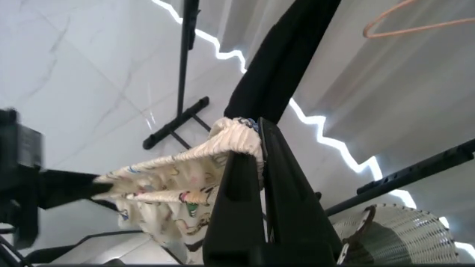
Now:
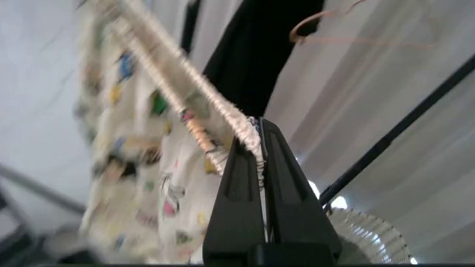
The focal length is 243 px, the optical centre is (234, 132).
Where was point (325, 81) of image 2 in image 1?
[366, 38]
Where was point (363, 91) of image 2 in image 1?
[417, 52]
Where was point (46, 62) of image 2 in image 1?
[33, 29]
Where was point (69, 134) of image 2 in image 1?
[76, 118]
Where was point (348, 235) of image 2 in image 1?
[386, 222]
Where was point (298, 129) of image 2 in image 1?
[328, 92]
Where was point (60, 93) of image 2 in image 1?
[56, 69]
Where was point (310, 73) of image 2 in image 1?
[348, 28]
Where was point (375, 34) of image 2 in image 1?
out of view
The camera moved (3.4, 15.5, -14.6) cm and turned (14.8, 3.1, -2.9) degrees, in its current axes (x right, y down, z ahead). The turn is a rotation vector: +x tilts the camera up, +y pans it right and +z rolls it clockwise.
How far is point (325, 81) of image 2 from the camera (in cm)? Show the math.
In image 1: (366, 38)
Lens distortion: small
Without the rotation = (366, 38) rotated by (-14.8, -3.1, 2.9) degrees = (345, 112)
Disparity in y = 112 − 81 = 31 px
Pixels from centre = 112 − 132 = -20 px
Depth = (focal length × move down − pixels from centre × move ahead) / disparity = (243 × 15.5 − (-20) × (-14.6)) / 31 = (3766.5 − 292) / 31 = 3474.5 / 31 = 112.1 cm
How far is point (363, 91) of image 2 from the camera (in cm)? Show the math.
In image 1: (417, 52)
Lens distortion: small
Without the rotation = (417, 52) rotated by (-14.8, -3.1, 2.9) degrees = (392, 127)
Disparity in y = 127 − 91 = 36 px
Pixels from centre = 127 − 132 = -5 px
Depth = (focal length × move down − pixels from centre × move ahead) / disparity = (243 × 15.5 − (-5) × (-14.6)) / 36 = (3766.5 − 73) / 36 = 3693.5 / 36 = 102.6 cm
